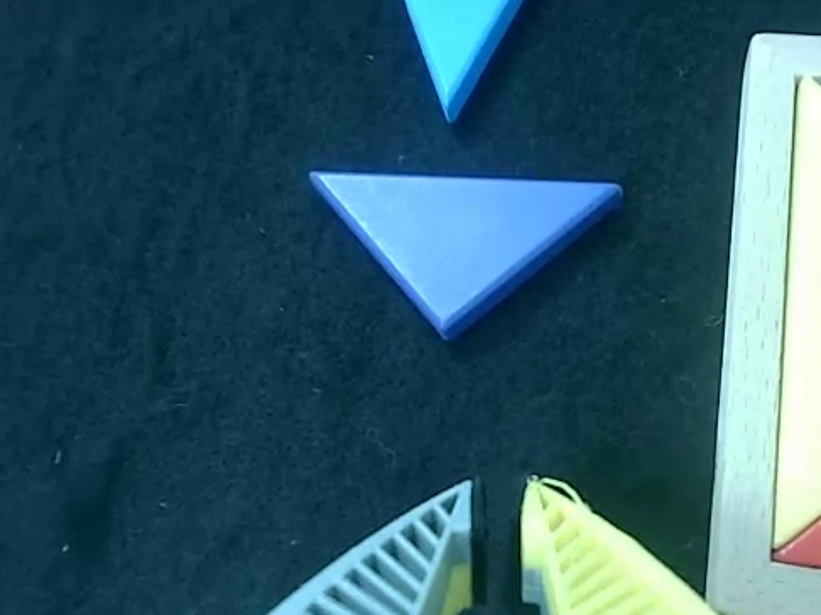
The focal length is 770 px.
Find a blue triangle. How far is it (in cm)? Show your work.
Position in the image: (458, 240)
Edges: (460, 332), (466, 178)
Apparent span = sqrt((466 - 460)^2 + (332 - 178)^2) = 154 px
Real span ≈ 3.2 cm
Distance from the camera = focal length * real span / apparent span = 770 * 3.2 / 154 = 16.0 cm
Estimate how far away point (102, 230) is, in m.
0.172
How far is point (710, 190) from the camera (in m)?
0.161
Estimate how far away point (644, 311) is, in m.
0.156
